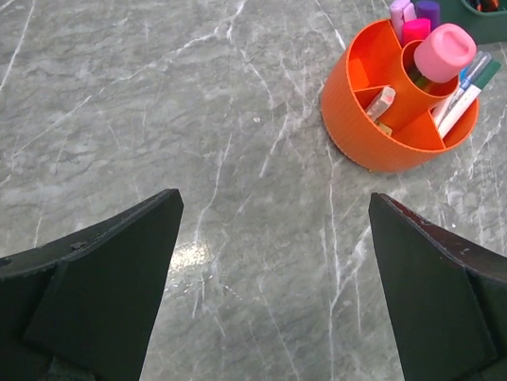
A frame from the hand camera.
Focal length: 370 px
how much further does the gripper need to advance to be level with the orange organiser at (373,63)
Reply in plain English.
The axial distance from the jaws to the orange organiser at (373,63) is 262 millimeters.

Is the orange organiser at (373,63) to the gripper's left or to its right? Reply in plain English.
The orange organiser at (373,63) lies to the gripper's right.

